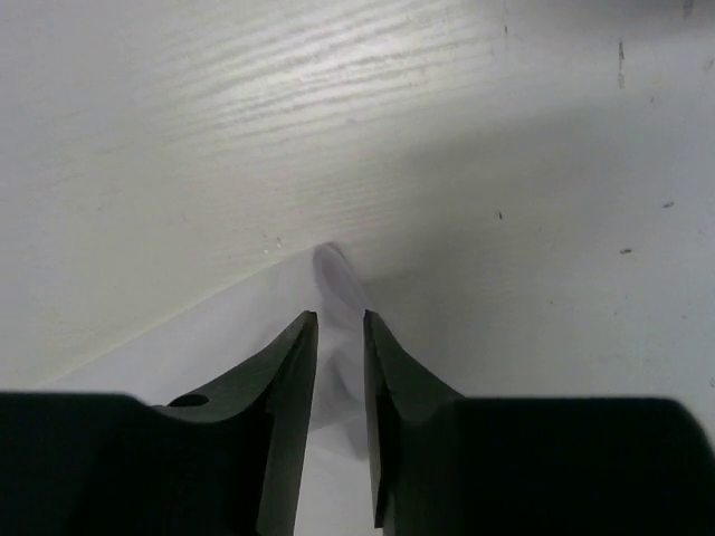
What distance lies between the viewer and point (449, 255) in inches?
7.05

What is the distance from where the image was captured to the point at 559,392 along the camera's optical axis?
0.635 ft

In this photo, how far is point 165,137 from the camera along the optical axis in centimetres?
17.6

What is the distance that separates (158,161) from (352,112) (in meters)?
0.083

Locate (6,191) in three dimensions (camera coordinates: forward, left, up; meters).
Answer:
(0.190, 0.155, 0.037)

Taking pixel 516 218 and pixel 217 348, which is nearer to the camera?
pixel 516 218

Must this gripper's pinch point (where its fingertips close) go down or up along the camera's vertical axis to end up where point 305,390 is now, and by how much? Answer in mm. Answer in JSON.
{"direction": "down", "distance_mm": 19}

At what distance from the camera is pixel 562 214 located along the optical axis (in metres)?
0.169

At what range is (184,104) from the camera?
0.171m

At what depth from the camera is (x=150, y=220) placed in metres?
0.188

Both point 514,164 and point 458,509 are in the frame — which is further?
point 514,164

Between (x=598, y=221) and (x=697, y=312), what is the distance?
58 millimetres

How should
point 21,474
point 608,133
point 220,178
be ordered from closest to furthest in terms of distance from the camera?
point 21,474 → point 608,133 → point 220,178

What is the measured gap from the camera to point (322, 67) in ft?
0.528

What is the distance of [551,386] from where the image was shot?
7.61 inches

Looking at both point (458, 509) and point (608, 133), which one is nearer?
point (458, 509)

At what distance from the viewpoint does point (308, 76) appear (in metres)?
0.163

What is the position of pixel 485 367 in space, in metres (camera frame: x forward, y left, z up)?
(0.194, -0.057, -0.041)

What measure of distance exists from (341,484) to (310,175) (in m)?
0.156

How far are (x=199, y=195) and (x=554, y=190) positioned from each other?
5.60 inches

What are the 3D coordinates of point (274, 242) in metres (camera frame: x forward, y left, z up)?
(0.185, 0.035, 0.013)

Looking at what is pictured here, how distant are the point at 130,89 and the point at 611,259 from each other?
0.202 metres

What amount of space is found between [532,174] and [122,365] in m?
0.207

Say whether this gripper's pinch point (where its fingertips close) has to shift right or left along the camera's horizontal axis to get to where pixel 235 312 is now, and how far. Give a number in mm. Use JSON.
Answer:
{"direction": "left", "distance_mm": 49}

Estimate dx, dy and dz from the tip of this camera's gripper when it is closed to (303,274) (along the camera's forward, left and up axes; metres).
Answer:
(0.039, 0.017, 0.017)

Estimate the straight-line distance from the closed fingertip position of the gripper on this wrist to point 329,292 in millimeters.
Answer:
41

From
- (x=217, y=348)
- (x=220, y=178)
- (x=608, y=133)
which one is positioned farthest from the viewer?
(x=217, y=348)
